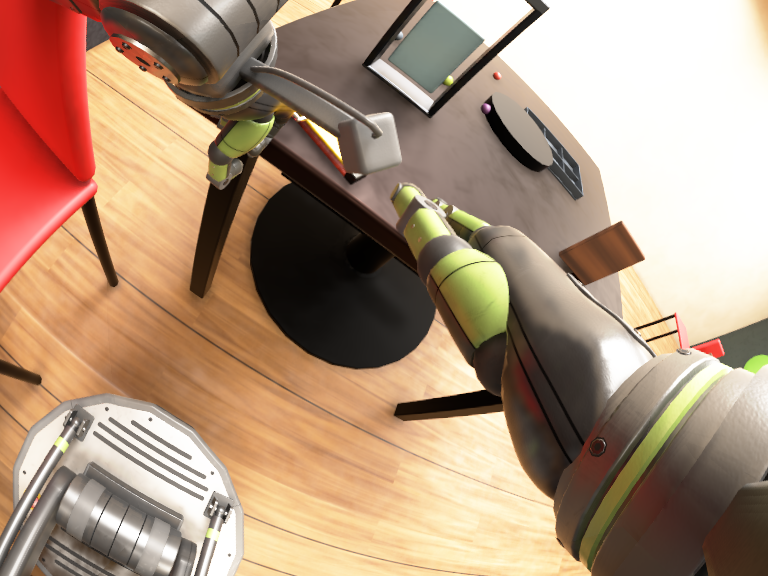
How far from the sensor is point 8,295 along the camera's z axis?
57.7 centimetres

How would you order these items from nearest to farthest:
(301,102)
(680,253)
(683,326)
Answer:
(301,102), (683,326), (680,253)

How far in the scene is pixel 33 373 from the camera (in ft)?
1.784

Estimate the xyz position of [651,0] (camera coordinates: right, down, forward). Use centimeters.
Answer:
(195.4, -210.1, 141.7)

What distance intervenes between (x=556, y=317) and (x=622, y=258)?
598 mm

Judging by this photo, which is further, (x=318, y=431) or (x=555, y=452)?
(x=318, y=431)

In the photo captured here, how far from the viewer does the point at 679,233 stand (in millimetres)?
2788

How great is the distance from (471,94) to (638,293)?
12.235 ft

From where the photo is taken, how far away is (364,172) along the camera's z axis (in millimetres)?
149

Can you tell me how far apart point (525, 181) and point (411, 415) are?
0.771 metres

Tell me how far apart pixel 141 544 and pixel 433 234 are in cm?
65.6

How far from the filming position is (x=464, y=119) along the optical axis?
58.0 centimetres

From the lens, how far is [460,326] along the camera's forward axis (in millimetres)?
104

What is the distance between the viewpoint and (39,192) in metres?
0.363

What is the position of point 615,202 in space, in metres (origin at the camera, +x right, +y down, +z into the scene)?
(2.297, -0.848, 2.913)

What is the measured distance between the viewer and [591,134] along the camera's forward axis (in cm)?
252.3

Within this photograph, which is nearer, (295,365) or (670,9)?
(295,365)

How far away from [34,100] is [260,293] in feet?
2.628

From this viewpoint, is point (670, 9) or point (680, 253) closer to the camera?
point (670, 9)

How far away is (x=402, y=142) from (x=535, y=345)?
1.394 feet

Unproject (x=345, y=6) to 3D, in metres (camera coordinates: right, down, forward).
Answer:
(-0.075, -0.549, 0.533)

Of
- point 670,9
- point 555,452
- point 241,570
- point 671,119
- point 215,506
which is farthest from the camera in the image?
point 671,119

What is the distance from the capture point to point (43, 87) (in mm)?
258
